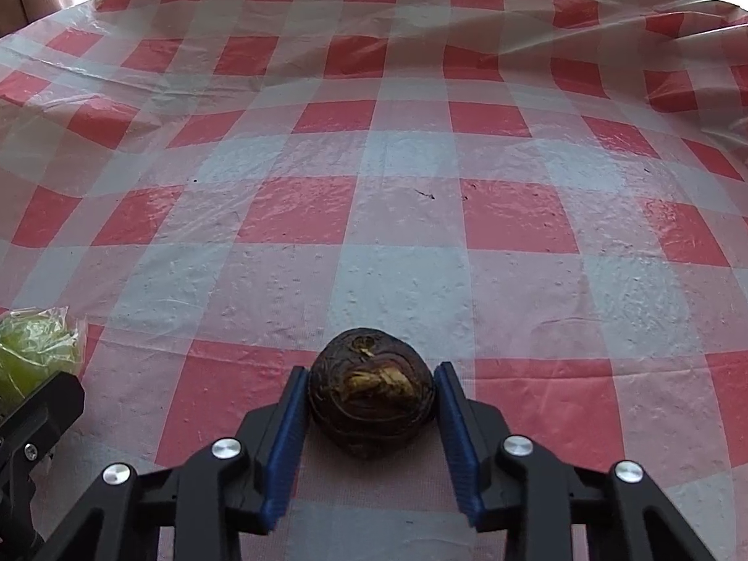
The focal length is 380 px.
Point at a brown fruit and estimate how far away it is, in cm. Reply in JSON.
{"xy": [373, 399], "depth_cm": 10.5}
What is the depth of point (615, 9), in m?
0.281
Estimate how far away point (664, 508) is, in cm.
5.0
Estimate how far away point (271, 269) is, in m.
0.171
